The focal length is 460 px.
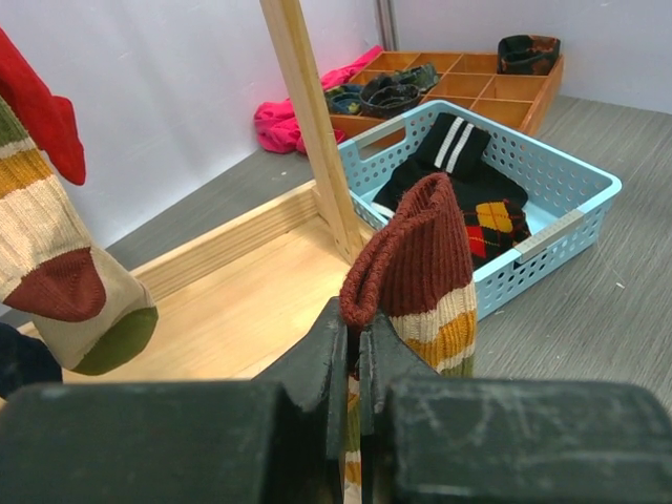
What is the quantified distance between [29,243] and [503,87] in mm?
698

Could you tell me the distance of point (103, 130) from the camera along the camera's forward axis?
656 mm

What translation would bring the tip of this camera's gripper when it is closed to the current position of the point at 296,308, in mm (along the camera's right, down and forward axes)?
(-49, 44, 359)

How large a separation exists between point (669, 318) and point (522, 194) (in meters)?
0.21

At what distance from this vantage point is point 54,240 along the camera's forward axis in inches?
9.82

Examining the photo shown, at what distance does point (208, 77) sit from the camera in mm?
733

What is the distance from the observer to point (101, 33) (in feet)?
2.01

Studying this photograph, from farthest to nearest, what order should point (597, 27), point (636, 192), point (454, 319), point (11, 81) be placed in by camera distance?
point (597, 27)
point (636, 192)
point (11, 81)
point (454, 319)

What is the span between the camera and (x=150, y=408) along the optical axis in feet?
0.11

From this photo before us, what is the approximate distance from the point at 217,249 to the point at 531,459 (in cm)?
56.8

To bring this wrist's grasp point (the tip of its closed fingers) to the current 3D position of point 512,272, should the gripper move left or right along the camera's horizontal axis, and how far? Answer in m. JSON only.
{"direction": "right", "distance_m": 0.160}

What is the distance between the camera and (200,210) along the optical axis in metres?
0.71

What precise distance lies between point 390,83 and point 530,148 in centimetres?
30.3

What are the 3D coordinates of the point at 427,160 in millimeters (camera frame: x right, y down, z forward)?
(127, -126, 619)

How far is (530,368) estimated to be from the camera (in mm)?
397

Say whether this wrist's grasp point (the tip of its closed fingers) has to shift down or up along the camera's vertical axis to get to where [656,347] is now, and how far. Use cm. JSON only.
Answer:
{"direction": "down", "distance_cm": 6.5}

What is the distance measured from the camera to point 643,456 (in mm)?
30

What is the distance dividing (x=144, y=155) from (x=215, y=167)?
123mm

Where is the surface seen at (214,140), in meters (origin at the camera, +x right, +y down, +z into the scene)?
(-0.204, -0.189, 0.779)

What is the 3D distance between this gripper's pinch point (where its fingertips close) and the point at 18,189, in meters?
0.20

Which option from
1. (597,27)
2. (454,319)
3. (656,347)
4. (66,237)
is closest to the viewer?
(454,319)

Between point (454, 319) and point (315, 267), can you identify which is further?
point (315, 267)

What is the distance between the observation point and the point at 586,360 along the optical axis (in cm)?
38.9

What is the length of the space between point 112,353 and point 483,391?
37.1 centimetres

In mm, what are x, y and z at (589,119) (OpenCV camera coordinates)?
(384, -201, 664)

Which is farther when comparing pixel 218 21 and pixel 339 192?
pixel 218 21

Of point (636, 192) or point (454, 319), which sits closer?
point (454, 319)
